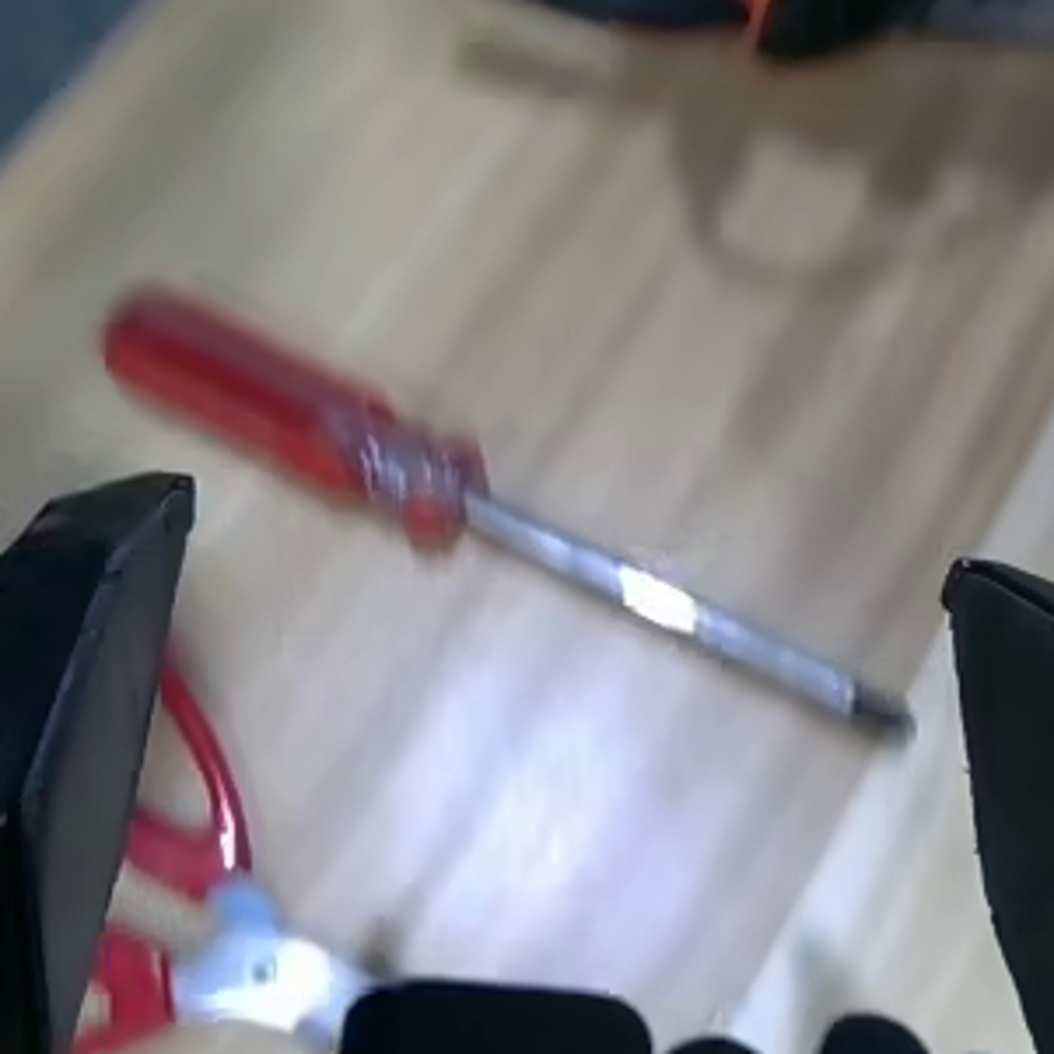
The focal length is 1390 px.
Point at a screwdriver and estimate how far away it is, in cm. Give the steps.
Position in the image: (190, 358)
Edge pixels: (109, 321), (908, 727)
Size in pixels = sqrt((908 - 109)^2 + (727 - 321)^2) = 896 px
Real size ≈ 18.3 cm
Distance from the camera = focal length * real size / size in pixels = 1390 * 18.3 / 896 = 28.4 cm
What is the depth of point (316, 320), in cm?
31.2
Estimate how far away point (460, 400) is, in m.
0.299
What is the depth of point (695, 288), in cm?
30.0
